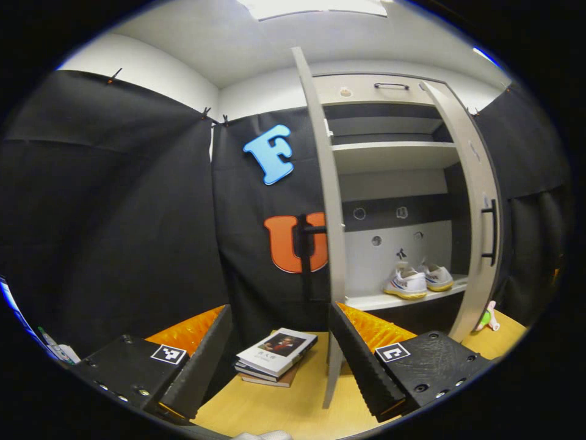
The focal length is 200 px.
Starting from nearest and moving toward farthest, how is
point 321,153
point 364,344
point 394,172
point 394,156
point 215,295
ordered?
point 364,344
point 321,153
point 394,156
point 394,172
point 215,295

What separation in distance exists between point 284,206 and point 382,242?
51.5 centimetres

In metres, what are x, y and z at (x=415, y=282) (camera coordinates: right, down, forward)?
(0.306, 0.173, 0.388)

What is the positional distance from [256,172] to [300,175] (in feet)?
0.787

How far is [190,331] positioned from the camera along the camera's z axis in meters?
0.091

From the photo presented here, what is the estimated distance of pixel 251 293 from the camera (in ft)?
3.196

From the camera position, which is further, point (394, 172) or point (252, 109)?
point (252, 109)

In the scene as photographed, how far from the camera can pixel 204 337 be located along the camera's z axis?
8.6 centimetres

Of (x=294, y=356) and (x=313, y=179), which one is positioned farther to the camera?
(x=313, y=179)

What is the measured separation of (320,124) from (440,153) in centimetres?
48.8

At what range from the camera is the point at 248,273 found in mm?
969

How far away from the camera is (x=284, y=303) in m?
0.942

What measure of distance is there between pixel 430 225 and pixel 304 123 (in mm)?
848

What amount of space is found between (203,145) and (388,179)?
35.32 inches

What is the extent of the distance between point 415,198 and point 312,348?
824 millimetres

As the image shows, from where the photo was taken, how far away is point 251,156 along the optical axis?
1007mm

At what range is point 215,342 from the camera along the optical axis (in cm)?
9.3

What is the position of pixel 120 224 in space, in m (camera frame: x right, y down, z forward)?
(-0.584, 0.014, 0.468)

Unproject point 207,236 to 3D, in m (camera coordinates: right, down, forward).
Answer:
(-0.414, 0.091, 0.872)

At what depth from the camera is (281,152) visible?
0.976 m

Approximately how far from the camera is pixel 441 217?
61.2cm

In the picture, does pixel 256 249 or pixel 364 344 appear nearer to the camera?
pixel 364 344

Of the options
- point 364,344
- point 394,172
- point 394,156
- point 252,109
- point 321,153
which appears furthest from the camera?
point 252,109
